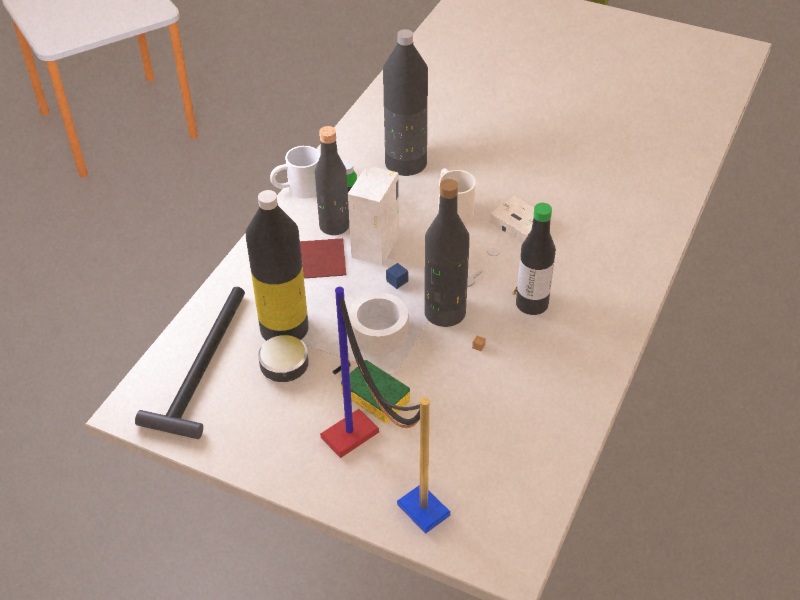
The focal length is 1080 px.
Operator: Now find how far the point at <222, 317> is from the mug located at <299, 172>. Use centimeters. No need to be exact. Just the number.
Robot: 37
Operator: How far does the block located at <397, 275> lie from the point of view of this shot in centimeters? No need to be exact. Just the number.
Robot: 199
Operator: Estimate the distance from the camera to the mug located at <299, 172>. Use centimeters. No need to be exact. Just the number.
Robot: 213
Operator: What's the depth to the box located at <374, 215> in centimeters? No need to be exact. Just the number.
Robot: 196
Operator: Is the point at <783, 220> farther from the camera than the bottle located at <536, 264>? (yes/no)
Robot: yes
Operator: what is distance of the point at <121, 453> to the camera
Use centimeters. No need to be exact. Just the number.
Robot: 268
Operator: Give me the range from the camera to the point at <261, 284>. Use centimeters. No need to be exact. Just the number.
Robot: 181
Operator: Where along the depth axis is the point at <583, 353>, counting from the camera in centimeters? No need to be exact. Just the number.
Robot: 189
